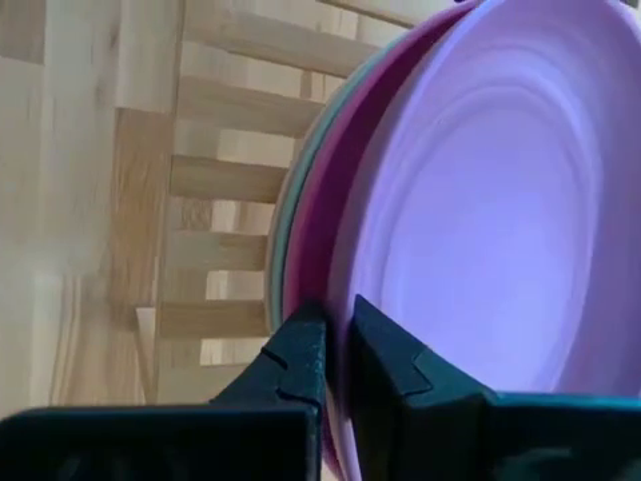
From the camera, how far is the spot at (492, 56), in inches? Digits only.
5.3
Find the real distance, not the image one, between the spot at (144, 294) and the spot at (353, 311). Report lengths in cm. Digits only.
26.0
